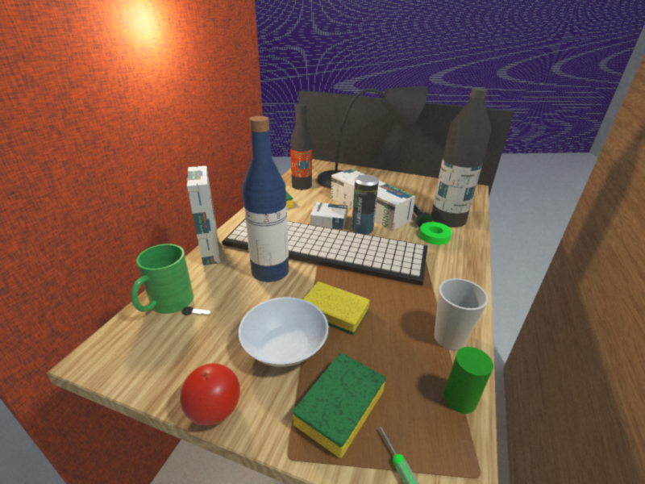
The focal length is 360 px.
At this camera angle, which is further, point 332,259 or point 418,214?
point 418,214

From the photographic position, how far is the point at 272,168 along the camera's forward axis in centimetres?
60.8

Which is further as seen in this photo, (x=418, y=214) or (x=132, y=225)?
(x=418, y=214)

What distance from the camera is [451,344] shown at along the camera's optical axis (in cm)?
56.7

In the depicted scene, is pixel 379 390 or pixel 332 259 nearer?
pixel 379 390

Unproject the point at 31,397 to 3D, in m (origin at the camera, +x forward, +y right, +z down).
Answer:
(0.681, -0.545, 0.290)

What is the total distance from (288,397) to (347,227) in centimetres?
46.8

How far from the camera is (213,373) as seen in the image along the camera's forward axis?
1.488 ft

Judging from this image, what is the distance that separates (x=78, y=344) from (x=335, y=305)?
21.91 inches

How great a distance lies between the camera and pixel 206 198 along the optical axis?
672 mm

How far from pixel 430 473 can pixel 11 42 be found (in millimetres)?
821

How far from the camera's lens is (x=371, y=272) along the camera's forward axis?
72.2cm

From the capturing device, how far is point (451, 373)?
47.7 cm

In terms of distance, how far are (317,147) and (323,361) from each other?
0.853m

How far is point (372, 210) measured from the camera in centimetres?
82.3

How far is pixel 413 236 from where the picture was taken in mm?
857

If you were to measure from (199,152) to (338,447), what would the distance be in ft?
2.712

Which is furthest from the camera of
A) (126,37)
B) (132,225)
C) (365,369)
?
(132,225)

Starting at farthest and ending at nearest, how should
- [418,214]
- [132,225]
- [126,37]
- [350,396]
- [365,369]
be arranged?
[418,214], [132,225], [126,37], [365,369], [350,396]

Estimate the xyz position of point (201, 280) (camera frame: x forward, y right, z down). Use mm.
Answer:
(708, -236, 74)

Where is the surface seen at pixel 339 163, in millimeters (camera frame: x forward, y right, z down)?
(1241, 59, -268)

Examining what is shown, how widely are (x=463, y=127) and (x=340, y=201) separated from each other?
0.353 meters

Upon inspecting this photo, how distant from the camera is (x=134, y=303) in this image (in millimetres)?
576
